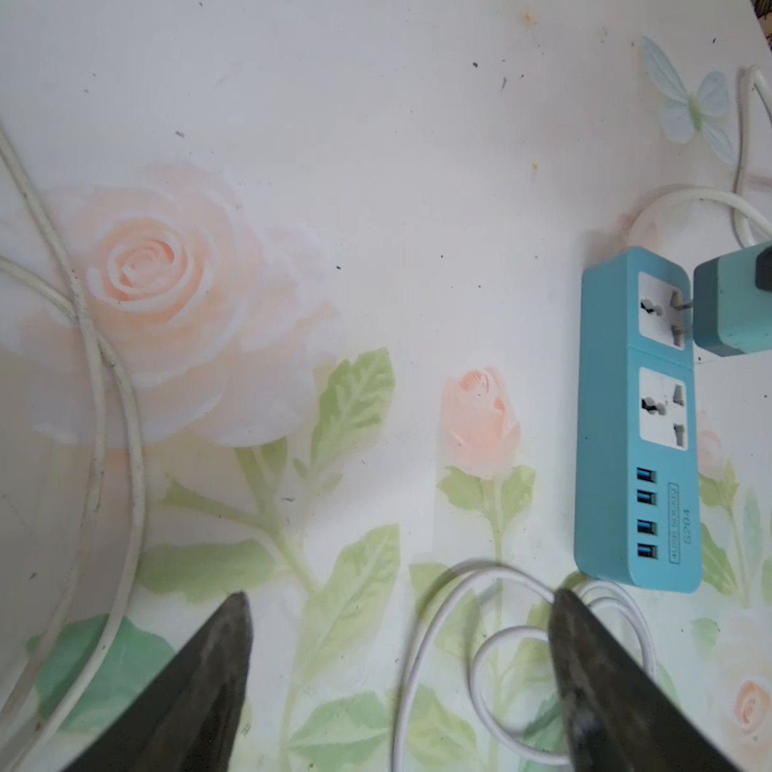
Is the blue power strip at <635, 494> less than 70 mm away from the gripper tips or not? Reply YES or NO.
NO

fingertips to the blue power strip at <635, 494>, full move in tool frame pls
right by 105 mm / down by 48 mm / forward by 92 mm

